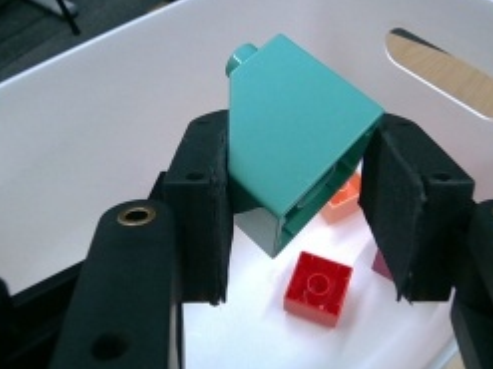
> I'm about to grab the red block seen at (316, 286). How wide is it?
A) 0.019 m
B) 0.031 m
B
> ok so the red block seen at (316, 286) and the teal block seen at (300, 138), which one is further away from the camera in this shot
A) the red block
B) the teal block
A
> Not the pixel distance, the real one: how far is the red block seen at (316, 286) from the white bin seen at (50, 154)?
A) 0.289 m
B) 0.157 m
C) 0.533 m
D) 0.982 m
B
